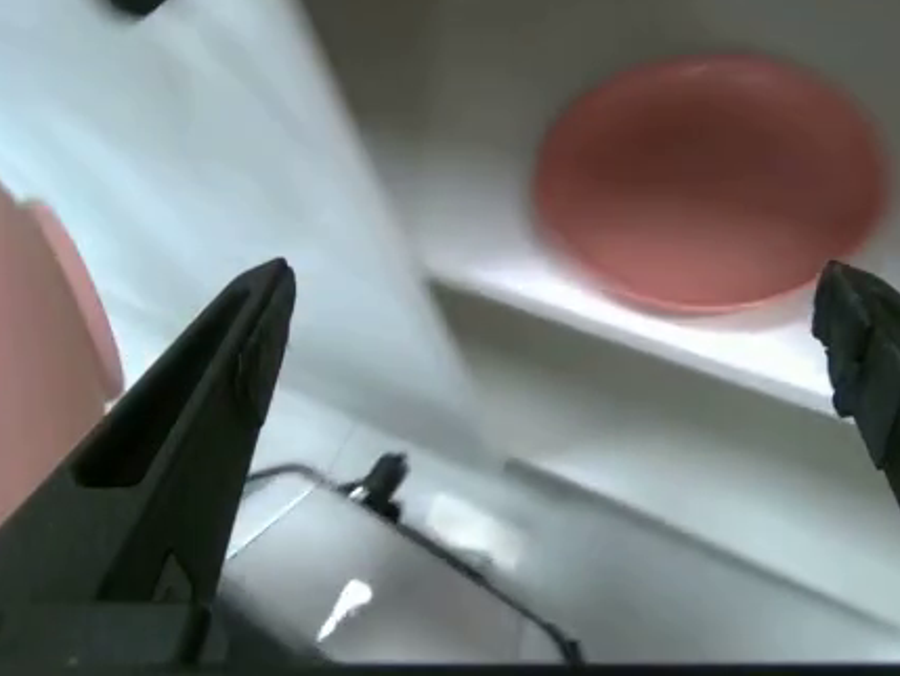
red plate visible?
yes
